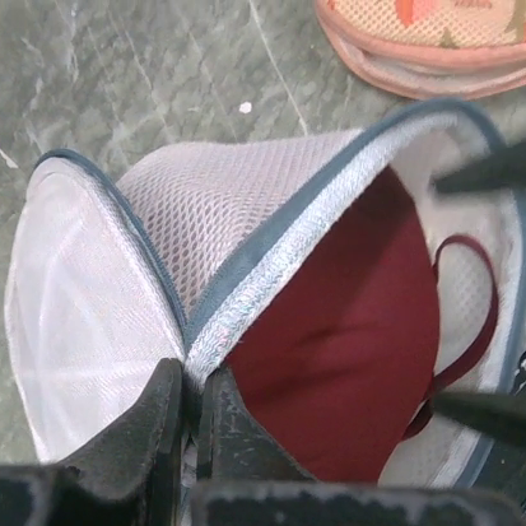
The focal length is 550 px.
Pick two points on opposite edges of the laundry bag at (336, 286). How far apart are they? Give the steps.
Actual size: about 21.2 cm
Edges: (9, 271), (524, 296)
Size in the image = sqrt((524 - 9)^2 + (296 - 271)^2) = 516 px
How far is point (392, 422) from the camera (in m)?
0.23
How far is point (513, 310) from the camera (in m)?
0.23
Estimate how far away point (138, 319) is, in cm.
15.3
